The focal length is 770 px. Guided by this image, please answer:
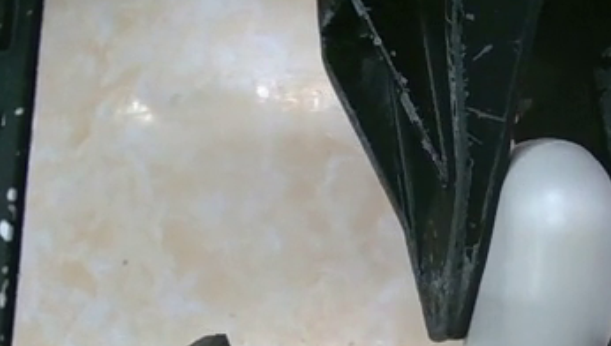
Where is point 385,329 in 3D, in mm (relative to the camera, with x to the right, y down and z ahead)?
(38, 73, 353)

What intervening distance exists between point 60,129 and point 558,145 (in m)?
0.323

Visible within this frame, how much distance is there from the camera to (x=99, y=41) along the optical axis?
433 mm

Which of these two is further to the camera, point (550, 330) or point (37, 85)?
point (37, 85)

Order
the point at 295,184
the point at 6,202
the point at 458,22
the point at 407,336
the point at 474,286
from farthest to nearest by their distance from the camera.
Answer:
the point at 6,202
the point at 295,184
the point at 407,336
the point at 474,286
the point at 458,22

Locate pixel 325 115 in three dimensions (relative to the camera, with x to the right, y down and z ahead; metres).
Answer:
(0.012, -0.028, 0.392)

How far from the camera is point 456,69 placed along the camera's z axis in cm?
14.0

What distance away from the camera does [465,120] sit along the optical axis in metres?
0.144

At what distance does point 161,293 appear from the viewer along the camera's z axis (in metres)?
0.382

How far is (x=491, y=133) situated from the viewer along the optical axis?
0.476ft

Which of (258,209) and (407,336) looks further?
(258,209)

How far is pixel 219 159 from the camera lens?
39.7cm

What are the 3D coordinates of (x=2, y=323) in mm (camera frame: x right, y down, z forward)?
(-145, 75, 395)

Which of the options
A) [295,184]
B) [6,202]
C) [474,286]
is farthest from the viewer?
[6,202]

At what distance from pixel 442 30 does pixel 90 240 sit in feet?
0.923

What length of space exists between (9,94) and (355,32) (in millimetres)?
301

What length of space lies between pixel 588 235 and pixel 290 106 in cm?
26.7

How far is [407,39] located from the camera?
16.7cm

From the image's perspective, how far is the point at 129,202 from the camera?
0.401 metres

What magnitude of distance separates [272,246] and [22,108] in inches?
6.08

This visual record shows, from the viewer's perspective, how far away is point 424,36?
16.4 centimetres

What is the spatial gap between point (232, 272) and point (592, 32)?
0.808 ft
